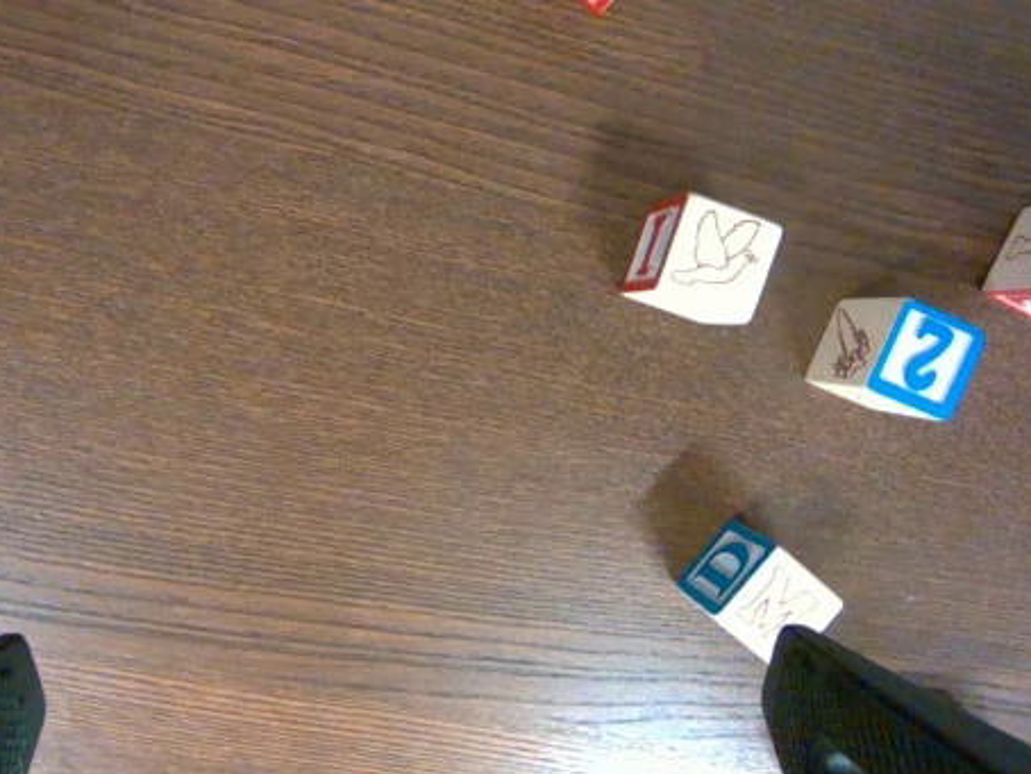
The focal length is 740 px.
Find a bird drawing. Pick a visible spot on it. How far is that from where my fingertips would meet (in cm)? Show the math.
Where the fingertips would meet: at (400, 671), depth ≈ 9.5 cm
Bird drawing: at (721, 248), depth ≈ 21.0 cm
Forward = object depth - fingertip depth = 21.0 - 9.5 = 11.5 cm
Right of the fingertips ≈ 9.1 cm
Down from the fingertips ≈ -8.0 cm
Total distance = √(forward² + right² + down²) = √(11.5² + 9.1² + (-8.0)²) = 16.7 cm
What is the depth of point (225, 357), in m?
0.233
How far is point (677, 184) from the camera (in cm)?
23.7
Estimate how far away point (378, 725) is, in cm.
25.2
